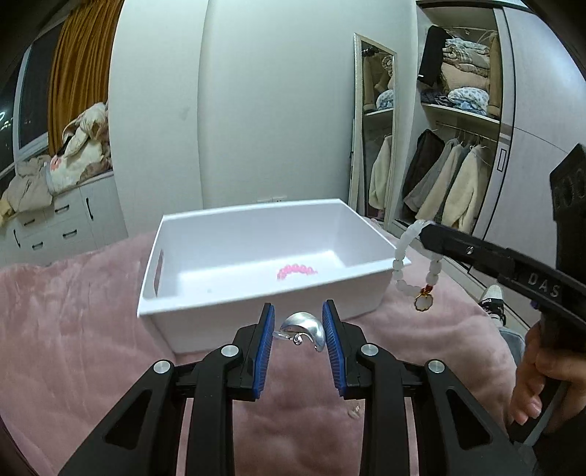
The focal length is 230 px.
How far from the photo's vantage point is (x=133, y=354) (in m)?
0.200

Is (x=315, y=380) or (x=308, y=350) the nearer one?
(x=315, y=380)

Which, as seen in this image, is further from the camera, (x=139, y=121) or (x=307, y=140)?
(x=307, y=140)

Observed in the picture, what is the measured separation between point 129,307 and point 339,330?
0.309m

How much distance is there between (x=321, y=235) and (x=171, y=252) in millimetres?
245

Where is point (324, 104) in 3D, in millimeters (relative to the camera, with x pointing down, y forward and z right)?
(-782, 999, 156)

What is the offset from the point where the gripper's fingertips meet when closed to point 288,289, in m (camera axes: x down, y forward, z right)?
(-0.004, 0.059, -0.005)

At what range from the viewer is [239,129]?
0.910m

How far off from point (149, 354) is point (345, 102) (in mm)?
1338

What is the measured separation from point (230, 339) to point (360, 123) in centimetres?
124.2

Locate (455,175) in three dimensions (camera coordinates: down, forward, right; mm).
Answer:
(-523, 1180, 1091)

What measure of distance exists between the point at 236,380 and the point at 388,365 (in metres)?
0.054

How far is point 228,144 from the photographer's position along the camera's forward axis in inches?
36.54

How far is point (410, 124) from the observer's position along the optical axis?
125.0cm

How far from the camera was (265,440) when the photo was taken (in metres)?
0.154

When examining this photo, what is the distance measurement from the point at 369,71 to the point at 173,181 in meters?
1.940

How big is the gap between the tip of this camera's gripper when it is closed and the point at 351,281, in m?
0.114

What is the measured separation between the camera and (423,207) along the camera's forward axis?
135.0 cm

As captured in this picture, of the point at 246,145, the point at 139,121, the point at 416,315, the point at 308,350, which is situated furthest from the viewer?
the point at 246,145

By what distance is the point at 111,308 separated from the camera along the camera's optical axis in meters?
0.246

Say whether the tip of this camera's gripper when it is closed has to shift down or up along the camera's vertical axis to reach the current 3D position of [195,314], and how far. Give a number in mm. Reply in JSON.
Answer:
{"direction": "down", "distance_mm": 20}

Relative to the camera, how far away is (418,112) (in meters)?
1.208

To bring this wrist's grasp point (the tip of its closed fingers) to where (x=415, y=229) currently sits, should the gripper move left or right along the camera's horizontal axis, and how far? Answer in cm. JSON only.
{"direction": "right", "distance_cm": 8.9}

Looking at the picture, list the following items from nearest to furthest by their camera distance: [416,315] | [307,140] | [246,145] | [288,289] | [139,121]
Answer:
[288,289] < [416,315] < [139,121] < [246,145] < [307,140]

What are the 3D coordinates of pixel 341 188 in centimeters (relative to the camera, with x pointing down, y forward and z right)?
(-39.6, 134.3, 29.3)

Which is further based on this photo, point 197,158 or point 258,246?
point 197,158

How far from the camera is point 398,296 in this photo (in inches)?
12.14
